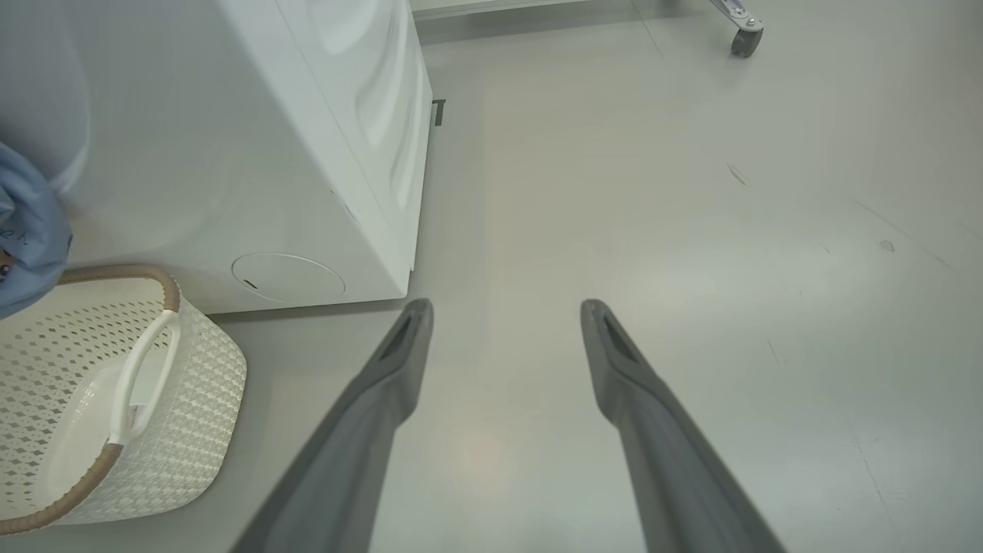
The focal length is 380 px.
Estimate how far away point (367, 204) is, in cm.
35.9
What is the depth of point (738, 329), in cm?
40.9
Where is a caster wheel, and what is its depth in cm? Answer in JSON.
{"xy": [749, 37], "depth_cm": 66.2}
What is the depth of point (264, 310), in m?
0.508
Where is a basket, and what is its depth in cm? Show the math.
Position in the image: (172, 362)
Edge pixels: (122, 266), (122, 518)
Size in pixels = 518 − 266 = 252 px
Real size ≈ 23.5 cm
Distance from the camera = focal length × real size ÷ size in pixels = 380 × 23.5 ÷ 252 = 35.4 cm
